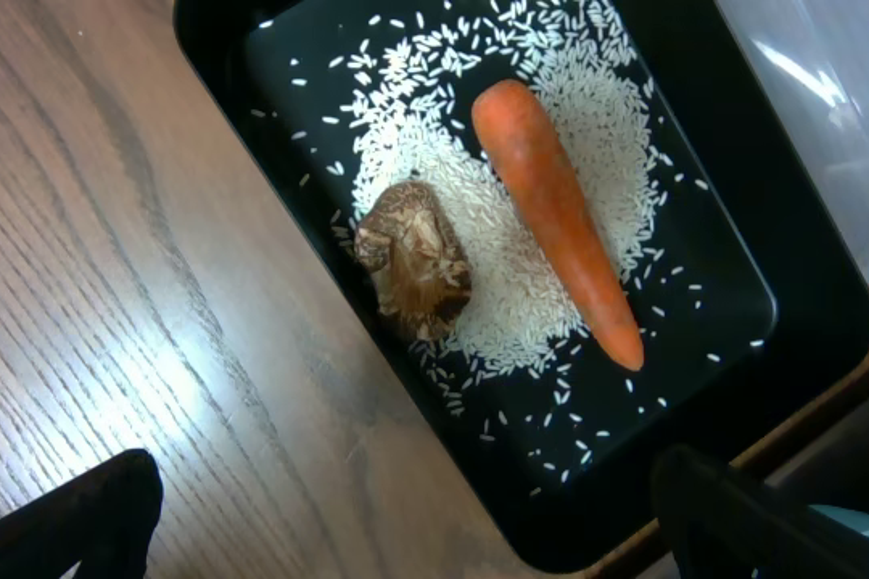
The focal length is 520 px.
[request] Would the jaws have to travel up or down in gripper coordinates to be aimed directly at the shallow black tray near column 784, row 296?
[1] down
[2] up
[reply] 1
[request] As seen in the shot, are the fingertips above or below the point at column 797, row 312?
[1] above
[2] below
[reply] 2
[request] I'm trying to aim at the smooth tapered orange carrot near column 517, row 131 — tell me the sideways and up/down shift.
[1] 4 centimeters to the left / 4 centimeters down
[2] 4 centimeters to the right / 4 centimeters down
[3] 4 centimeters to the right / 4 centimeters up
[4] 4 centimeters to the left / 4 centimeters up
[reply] 3
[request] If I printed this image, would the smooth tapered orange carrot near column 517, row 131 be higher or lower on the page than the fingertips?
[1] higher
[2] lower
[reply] 1
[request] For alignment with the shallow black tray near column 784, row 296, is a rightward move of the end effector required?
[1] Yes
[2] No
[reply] 1
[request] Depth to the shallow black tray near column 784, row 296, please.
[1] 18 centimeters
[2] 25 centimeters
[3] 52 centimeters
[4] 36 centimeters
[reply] 2
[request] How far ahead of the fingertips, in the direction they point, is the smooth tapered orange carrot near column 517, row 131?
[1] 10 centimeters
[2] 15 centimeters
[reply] 2
